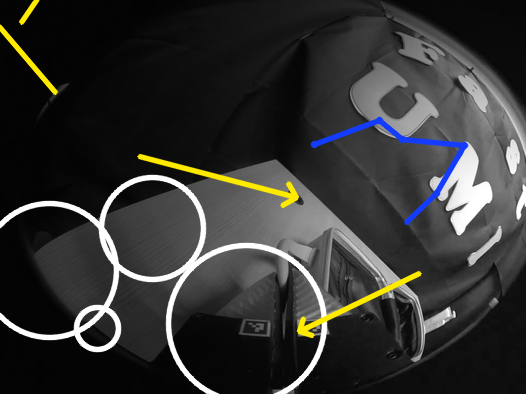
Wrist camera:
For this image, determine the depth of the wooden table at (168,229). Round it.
approx. 16 cm
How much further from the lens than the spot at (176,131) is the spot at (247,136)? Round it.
approx. 11 cm
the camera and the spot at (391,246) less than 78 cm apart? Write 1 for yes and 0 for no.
1
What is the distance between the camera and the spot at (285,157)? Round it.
approx. 53 cm
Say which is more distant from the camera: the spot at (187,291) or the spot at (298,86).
the spot at (298,86)
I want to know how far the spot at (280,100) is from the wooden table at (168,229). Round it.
approx. 50 cm
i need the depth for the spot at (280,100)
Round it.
approx. 46 cm
